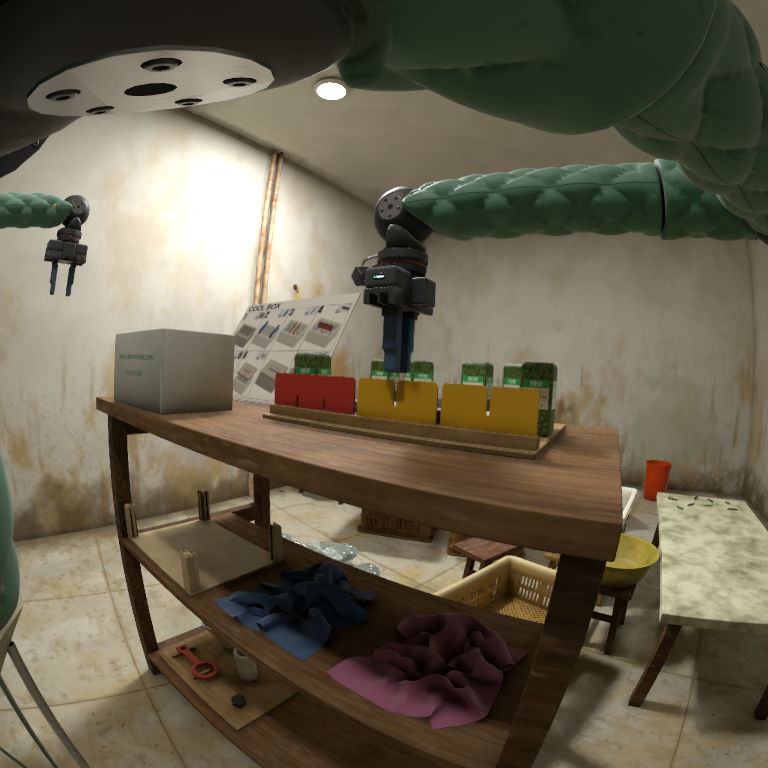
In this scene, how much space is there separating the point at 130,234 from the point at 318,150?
1.485m

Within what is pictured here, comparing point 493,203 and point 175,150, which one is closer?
point 493,203

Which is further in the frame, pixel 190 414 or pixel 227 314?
pixel 227 314

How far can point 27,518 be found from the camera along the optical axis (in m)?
1.302

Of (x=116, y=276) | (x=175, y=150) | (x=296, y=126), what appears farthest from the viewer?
(x=296, y=126)

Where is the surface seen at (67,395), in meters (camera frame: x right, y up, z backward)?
(-1.572, -0.057, -1.521)

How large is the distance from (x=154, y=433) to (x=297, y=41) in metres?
0.620

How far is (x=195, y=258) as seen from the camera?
2.105m

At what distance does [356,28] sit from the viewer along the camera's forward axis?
3.14 inches

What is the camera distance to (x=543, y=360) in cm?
349.4

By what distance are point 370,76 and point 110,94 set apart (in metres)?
0.083

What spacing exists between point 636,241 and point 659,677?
135.41 inches

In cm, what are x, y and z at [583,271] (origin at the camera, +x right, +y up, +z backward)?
(185.9, 104.8, -325.6)

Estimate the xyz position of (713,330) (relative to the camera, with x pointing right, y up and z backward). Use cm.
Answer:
(288.3, 46.8, -258.8)

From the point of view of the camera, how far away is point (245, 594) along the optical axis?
1.976 feet

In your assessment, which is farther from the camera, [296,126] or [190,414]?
[296,126]

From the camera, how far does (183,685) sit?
0.709 metres

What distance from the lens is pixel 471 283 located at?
12.746ft

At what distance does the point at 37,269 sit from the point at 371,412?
1.907 metres

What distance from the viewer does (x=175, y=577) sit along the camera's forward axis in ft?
2.138

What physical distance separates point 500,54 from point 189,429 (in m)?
0.527

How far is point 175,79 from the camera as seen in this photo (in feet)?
0.244

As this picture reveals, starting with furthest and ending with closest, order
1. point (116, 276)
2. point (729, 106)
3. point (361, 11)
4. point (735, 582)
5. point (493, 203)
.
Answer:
point (116, 276) > point (735, 582) > point (493, 203) > point (729, 106) > point (361, 11)
